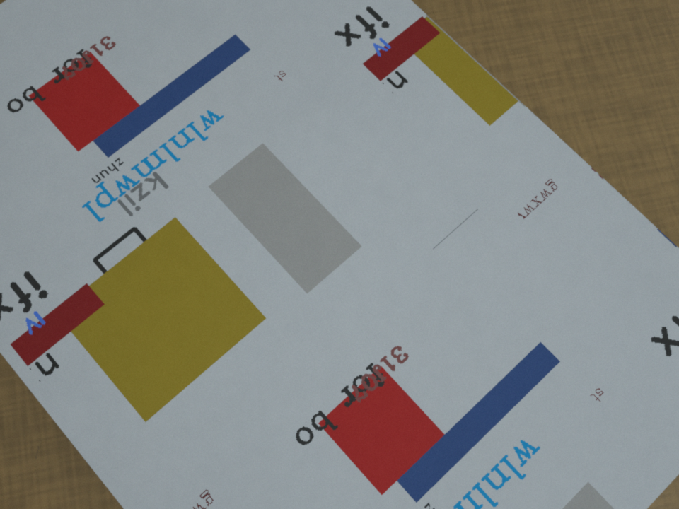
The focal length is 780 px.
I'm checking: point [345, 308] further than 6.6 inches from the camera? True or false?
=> True
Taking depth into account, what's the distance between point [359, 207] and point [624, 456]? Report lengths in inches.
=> The distance is about 4.1 inches.
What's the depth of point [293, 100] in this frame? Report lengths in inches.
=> The camera is 9.8 inches from point [293, 100].
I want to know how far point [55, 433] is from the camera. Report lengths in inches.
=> Roughly 9.1 inches from the viewpoint.
